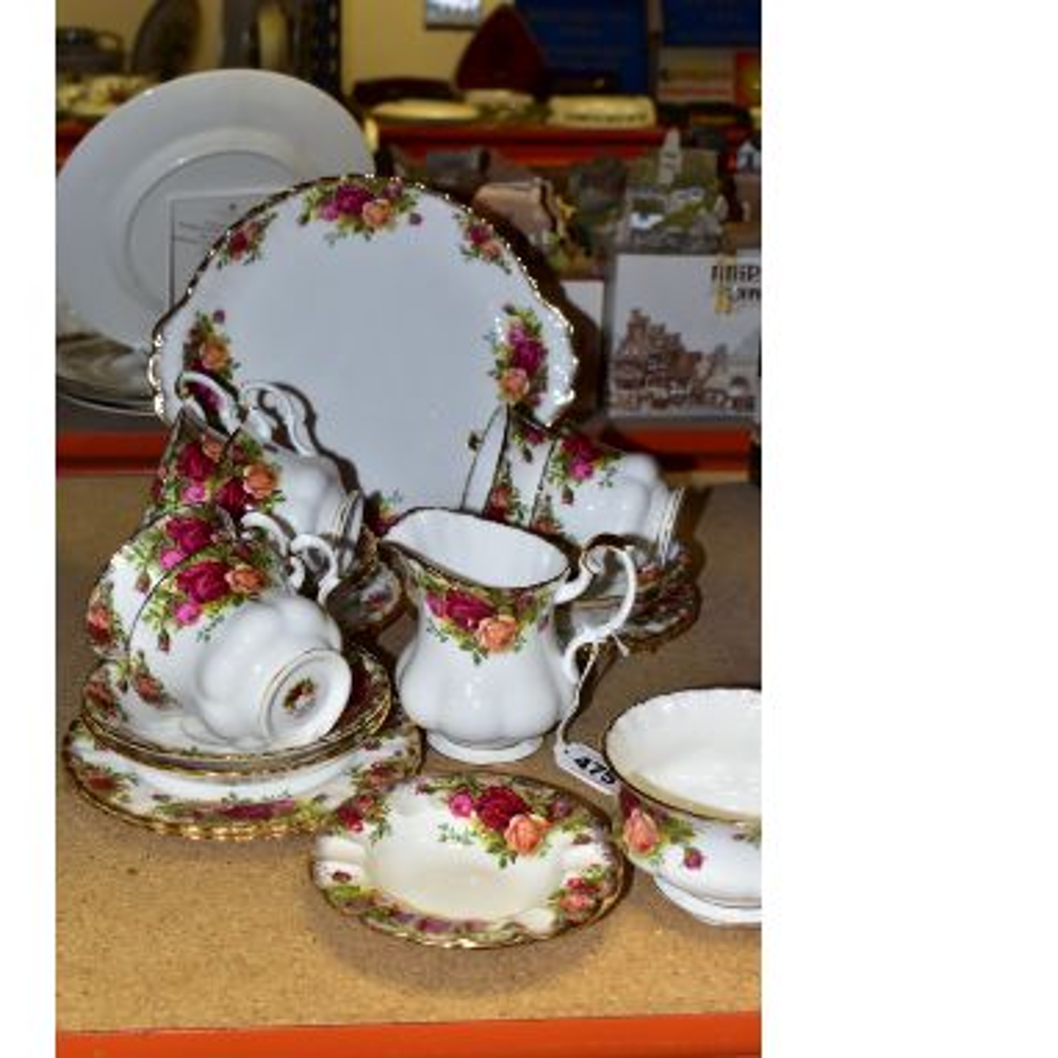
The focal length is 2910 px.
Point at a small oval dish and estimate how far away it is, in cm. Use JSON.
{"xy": [469, 859], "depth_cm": 130.7}
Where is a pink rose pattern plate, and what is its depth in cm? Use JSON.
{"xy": [372, 330], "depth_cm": 166.3}
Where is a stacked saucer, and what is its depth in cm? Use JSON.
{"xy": [222, 776], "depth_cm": 134.5}
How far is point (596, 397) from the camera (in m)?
1.93
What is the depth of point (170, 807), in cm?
134.3
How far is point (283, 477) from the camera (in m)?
1.47
